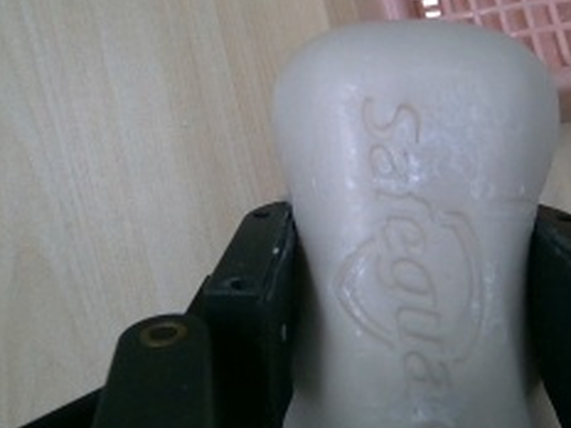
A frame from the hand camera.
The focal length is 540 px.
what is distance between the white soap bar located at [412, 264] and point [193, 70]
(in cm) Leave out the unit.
13.6
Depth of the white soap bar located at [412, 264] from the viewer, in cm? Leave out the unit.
7.5
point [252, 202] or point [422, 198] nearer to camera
point [422, 198]
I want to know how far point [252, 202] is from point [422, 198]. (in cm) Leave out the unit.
10.9
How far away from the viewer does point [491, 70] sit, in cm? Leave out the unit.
7.4
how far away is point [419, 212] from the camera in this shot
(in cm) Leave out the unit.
7.5
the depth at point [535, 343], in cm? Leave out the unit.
8.1
